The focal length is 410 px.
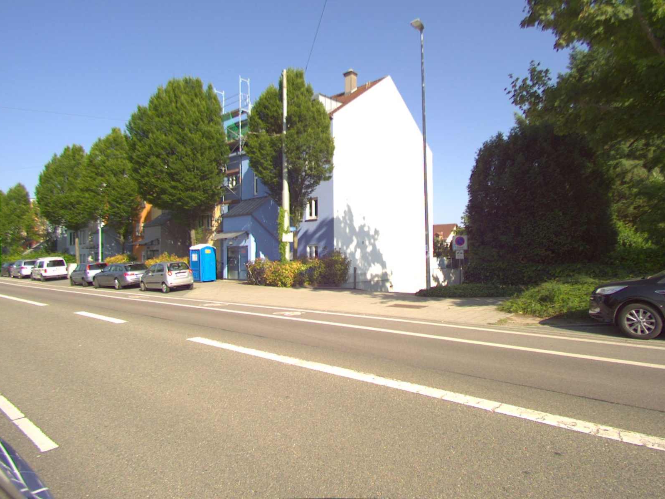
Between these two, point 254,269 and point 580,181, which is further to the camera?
point 254,269

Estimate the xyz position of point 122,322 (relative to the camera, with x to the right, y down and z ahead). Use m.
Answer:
(-4.91, 1.65, 9.75)

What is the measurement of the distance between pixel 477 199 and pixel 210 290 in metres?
13.6

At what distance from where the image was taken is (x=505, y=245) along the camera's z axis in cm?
1547

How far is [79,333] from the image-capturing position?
8081mm

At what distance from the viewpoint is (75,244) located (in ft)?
164

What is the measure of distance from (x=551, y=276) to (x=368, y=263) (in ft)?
40.8

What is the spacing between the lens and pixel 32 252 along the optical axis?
2017 inches

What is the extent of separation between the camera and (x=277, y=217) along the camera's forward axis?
25938 mm

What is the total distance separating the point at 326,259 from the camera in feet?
74.8

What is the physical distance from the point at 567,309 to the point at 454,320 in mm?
2796

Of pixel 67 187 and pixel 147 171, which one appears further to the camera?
pixel 67 187

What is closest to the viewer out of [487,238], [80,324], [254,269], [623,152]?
[80,324]

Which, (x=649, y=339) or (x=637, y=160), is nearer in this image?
(x=649, y=339)

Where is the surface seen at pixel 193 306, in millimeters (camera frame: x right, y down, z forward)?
(-4917, 1941, 14659)

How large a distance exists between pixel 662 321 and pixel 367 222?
747 inches

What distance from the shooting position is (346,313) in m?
12.5

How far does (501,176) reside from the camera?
15407 mm

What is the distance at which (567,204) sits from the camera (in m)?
14.1

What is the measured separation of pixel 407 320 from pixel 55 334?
775 cm

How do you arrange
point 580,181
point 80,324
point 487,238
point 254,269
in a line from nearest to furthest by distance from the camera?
1. point 80,324
2. point 580,181
3. point 487,238
4. point 254,269

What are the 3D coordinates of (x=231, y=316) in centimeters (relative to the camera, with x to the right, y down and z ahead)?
(-270, 173, 1108)

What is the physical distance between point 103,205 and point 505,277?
31398mm
